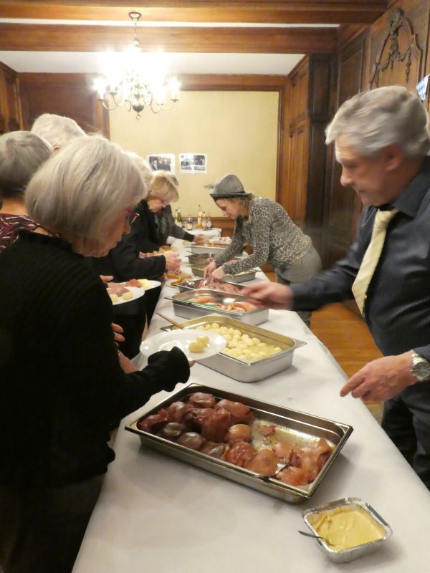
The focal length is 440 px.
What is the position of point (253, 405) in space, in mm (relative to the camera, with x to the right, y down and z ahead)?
(101, 316, 1167)

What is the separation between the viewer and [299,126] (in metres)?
5.76

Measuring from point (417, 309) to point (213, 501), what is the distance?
756 mm

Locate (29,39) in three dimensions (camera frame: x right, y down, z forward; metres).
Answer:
(-1.91, -2.54, 4.53)

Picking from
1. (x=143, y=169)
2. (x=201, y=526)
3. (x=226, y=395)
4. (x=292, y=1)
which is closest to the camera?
(x=201, y=526)

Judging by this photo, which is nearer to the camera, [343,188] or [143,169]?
[143,169]

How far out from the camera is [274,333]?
162 centimetres

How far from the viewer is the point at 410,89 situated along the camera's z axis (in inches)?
126

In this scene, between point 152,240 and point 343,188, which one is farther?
point 343,188

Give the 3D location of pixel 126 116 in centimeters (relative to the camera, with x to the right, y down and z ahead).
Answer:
(-131, -252, 654)

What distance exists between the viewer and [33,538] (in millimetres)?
971

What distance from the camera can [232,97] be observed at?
650cm

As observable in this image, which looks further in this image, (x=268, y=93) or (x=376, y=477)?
(x=268, y=93)

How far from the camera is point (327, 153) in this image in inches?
206

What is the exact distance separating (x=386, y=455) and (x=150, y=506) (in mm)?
561

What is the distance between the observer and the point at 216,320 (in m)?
1.82

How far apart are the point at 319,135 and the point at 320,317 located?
226cm

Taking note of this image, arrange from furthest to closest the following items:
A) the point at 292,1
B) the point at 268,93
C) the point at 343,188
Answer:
the point at 268,93, the point at 343,188, the point at 292,1

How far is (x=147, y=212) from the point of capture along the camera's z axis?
3098mm

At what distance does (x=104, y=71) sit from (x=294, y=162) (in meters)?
2.84

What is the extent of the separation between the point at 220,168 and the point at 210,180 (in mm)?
231

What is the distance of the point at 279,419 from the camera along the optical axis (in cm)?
113

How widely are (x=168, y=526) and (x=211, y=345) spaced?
1.89ft
